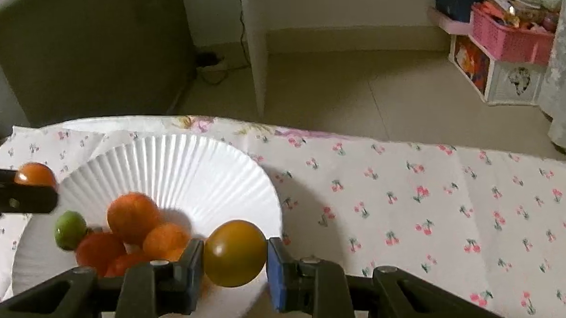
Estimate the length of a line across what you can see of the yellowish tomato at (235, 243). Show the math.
Actual size ≈ 2.7 cm
Edges: (235, 220), (235, 287)
Size in the image = 287 - 220 = 67 px
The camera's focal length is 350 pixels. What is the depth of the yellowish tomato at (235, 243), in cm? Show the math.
Distance = focal length · actual size / size in the image = 350 · 2.7 / 67 = 14.1 cm
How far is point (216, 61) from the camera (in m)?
1.184
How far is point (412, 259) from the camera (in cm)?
22.2
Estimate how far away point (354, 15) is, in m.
1.084
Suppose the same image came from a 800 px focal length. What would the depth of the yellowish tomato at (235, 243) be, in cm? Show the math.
Distance = focal length · actual size / size in the image = 800 · 2.7 / 67 = 32.2 cm
